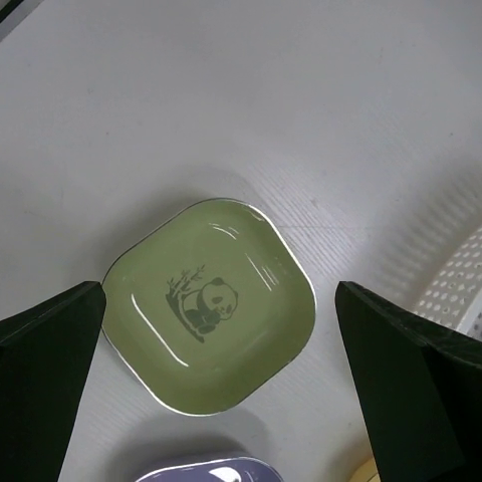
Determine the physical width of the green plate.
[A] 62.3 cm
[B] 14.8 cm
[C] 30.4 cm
B
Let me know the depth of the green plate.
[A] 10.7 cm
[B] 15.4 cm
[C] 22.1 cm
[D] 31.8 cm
D
